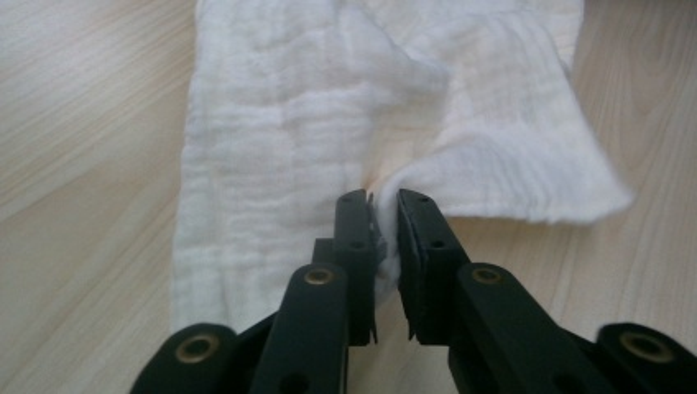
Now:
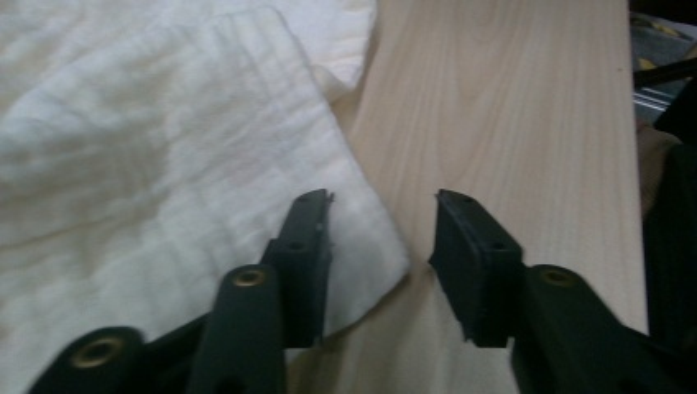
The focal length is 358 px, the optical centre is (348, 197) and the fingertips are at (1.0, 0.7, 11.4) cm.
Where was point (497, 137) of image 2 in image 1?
[665, 144]
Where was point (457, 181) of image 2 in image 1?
[636, 168]
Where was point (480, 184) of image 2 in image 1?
[653, 173]
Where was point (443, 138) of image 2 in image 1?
[624, 136]
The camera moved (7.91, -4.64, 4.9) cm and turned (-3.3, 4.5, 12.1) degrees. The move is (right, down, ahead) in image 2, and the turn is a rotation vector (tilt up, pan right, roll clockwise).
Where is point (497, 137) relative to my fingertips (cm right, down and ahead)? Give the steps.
Same point in image 1: (665, 144)
Lens distortion: small
Corrected for the turn = (665, 144) rotated by (3.3, -4.5, -12.1) degrees = (603, 67)
Shift in x = 603 - 497 = 106 px
Pixels from centre = 603 - 348 = 255 px
Depth = (focal length · move right - pixels from centre · move ahead) / shift = (358 · 7.91 - 255 · 4.9) / 106 = (2831.78 - 1249.5) / 106 = 1582.28 / 106 = 14.9 cm
Right of the camera = (x - centre x) · depth / focal length = (497 - 348) · 14.9 / 358 = 6.2 cm
Down from the camera = (y - centre y) · depth / focal length = (137 - 197) · 14.9 / 358 = -2.5 cm
From the fingertips = (right, down, depth) - fingertips = (6.2, -2.5, 14.9) - (1.0, 0.7, 11.4) = (5.2, -3.2, 3.5) cm
Would closing now pinch that exact spot? no
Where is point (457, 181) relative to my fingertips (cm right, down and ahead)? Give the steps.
Same point in image 1: (636, 168)
Lens distortion: small
Corrected for the turn = (636, 168) rotated by (3.3, -4.5, -12.1) degrees = (582, 95)
Shift in x = 582 - 457 = 125 px
Pixels from centre = 582 - 348 = 234 px
Depth = (focal length · move right - pixels from centre · move ahead) / shift = (358 · 7.91 - 234 · 4.9) / 125 = (2831.78 - 1146.6) / 125 = 1685.18 / 125 = 13.5 cm
Right of the camera = (x - centre x) · depth / focal length = (457 - 348) · 13.5 / 358 = 4.1 cm
Down from the camera = (y - centre y) · depth / focal length = (181 - 197) · 13.5 / 358 = -0.6 cm
From the fingertips = (right, down, depth) - fingertips = (4.1, -0.6, 13.5) - (1.0, 0.7, 11.4) = (3.1, -1.3, 2.1) cm
Would closing now pinch that exact spot? no
